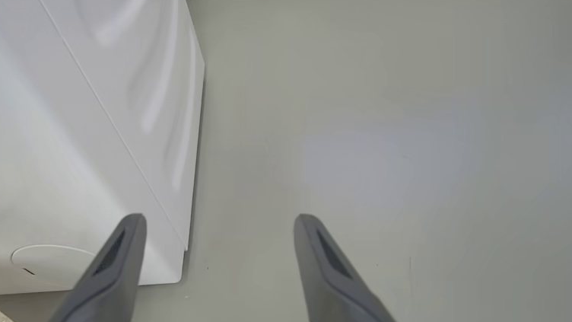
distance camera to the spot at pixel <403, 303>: 38.0 cm
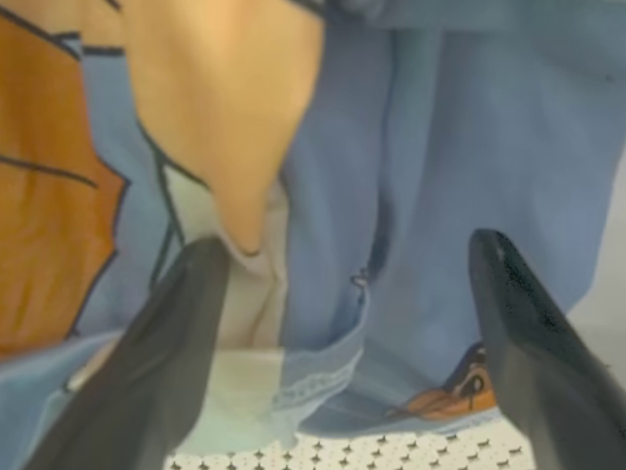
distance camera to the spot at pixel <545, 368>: 8.1 cm
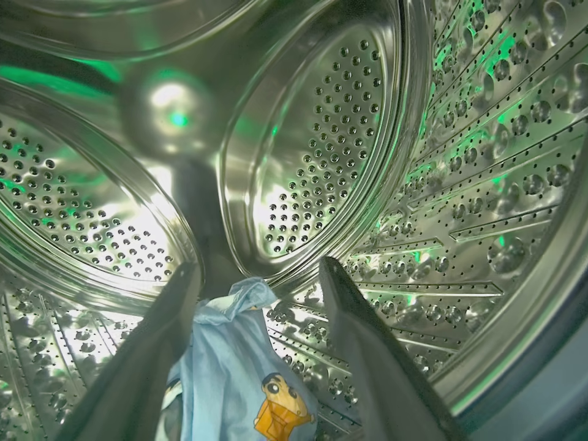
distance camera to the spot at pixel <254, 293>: 22.9 cm
